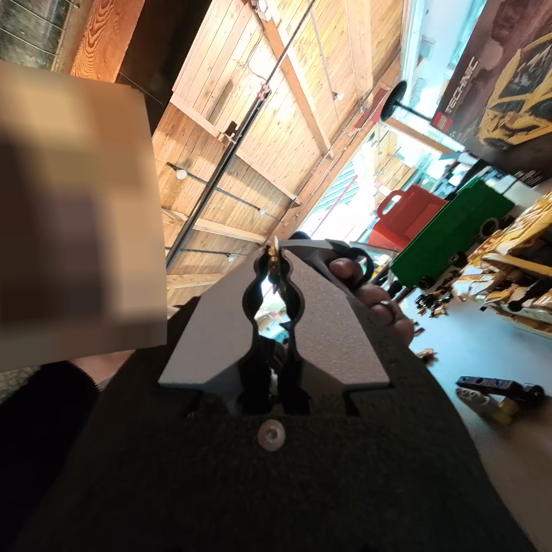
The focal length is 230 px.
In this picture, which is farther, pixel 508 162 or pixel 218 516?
pixel 508 162

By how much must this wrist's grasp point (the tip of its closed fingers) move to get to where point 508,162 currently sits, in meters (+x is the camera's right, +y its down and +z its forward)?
(0.488, -0.222, 0.333)

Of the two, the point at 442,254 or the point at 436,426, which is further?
the point at 442,254

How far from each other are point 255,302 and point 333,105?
5.67 metres

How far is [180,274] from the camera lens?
4578 mm

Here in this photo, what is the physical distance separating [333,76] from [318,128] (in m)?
0.84

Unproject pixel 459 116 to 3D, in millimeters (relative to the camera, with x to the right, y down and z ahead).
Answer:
(388, -336, 489)

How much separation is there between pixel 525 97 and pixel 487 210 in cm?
21.6

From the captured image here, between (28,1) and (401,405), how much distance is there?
1954 millimetres

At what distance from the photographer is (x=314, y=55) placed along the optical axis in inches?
134.55

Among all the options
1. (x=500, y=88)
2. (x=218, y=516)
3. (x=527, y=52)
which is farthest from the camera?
(x=500, y=88)

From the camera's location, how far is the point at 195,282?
4.63m

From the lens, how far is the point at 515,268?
0.19 m

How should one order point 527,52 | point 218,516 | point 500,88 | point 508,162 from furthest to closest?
point 508,162, point 500,88, point 527,52, point 218,516

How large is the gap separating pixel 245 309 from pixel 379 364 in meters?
0.05

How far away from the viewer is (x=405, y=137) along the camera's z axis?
4833mm

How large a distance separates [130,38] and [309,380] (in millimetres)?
2322

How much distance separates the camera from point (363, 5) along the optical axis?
311.7 cm

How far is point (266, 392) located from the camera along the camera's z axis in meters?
0.29

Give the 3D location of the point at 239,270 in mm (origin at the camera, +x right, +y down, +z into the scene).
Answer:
(-17, -3, 111)

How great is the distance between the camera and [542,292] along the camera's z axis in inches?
5.69

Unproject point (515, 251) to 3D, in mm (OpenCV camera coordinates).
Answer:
(187, -19, 181)

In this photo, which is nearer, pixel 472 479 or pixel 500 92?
pixel 472 479

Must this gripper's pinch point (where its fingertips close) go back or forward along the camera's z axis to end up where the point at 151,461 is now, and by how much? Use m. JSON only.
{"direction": "back", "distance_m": 0.106}

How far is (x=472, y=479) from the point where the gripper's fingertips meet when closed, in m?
0.13

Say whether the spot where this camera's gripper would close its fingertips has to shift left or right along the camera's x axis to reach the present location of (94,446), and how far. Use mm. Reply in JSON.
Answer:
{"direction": "left", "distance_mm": 39}

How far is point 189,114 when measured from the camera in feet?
7.65
